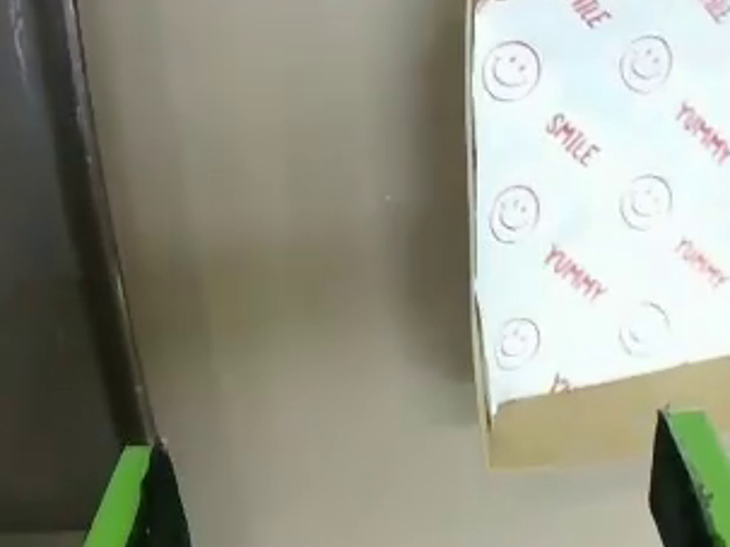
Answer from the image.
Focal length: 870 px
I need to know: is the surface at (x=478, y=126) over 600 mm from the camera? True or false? False
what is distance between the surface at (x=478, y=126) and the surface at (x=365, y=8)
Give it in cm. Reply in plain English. The segment joining the surface at (x=478, y=126) and the surface at (x=365, y=8) has a length of 4.7 cm.
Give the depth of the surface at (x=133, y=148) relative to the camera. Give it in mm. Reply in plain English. The camera sees the surface at (x=133, y=148) at a depth of 245 mm.
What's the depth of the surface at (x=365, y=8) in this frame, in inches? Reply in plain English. The z-distance from the camera to the surface at (x=365, y=8) is 9.4 in.
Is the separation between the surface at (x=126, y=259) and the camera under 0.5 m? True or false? True
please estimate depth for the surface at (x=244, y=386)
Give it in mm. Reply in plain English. The camera is separated from the surface at (x=244, y=386) by 274 mm.
